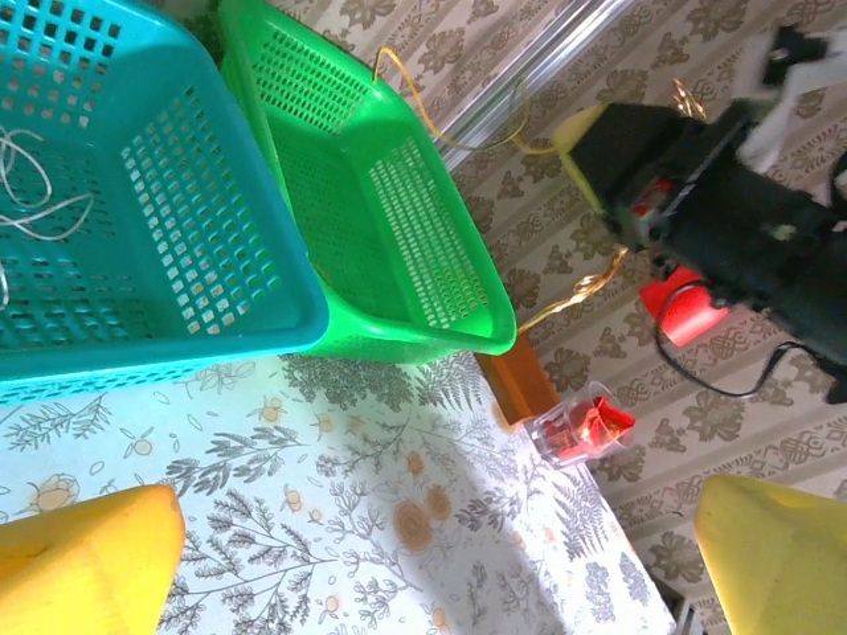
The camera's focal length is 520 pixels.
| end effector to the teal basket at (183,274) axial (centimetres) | 24.7 |
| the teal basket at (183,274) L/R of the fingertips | left |
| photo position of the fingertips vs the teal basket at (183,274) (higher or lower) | lower |
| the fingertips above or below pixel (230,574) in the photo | above |
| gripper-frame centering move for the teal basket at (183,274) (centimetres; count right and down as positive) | -16.4, 5.0 |
